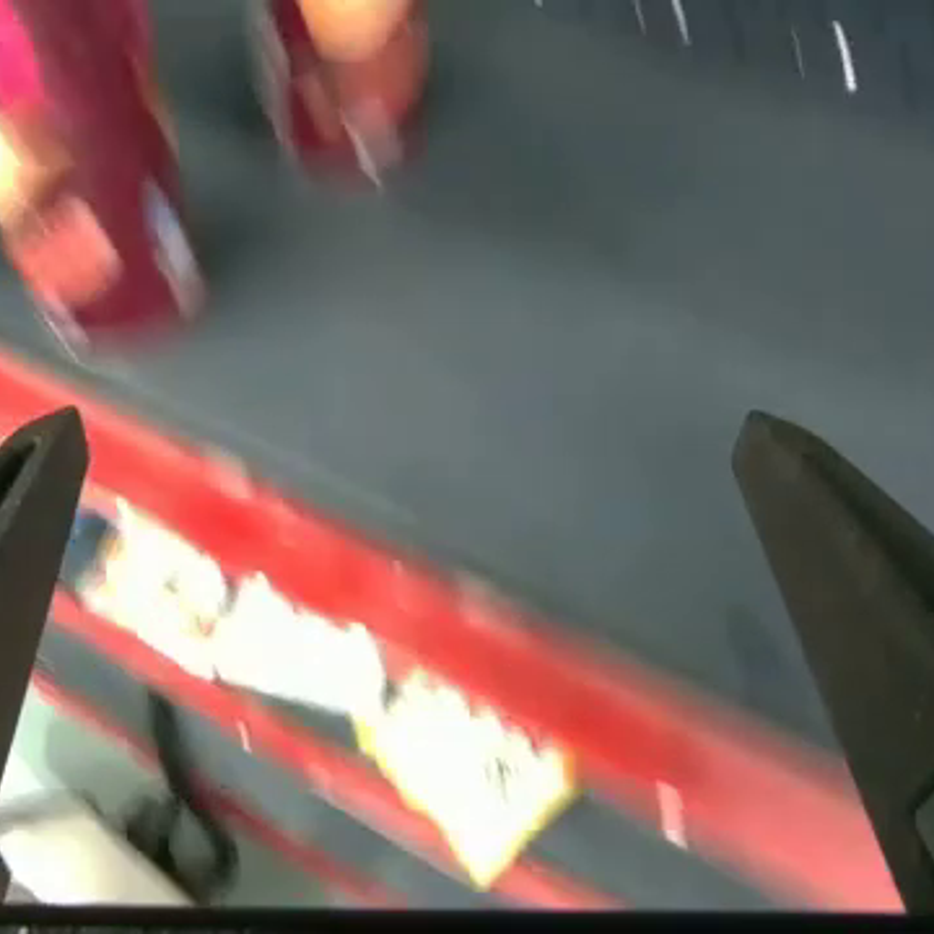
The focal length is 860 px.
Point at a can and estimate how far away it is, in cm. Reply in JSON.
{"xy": [341, 50], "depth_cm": 30.9}
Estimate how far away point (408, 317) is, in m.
0.32
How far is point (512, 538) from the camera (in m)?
0.26
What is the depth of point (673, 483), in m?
0.27
